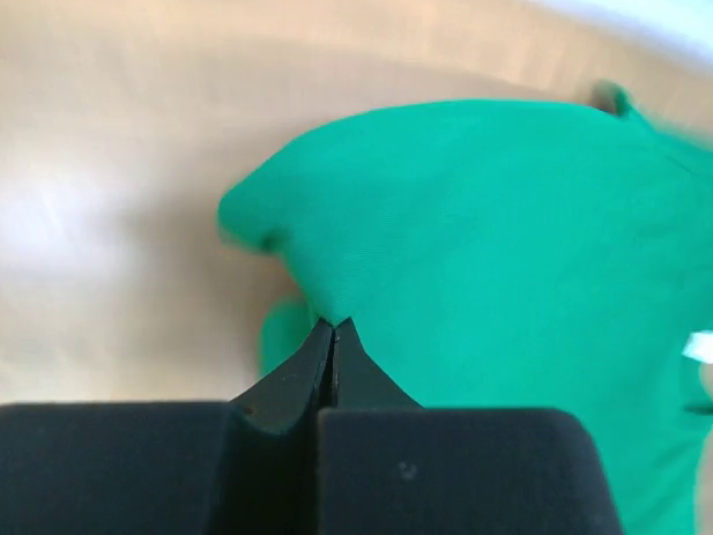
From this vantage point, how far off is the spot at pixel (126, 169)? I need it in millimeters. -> 272
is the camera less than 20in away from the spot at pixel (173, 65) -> Yes.
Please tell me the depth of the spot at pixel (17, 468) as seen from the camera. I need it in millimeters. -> 31
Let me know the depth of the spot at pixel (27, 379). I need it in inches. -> 10.1
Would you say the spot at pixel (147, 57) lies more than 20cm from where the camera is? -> Yes.
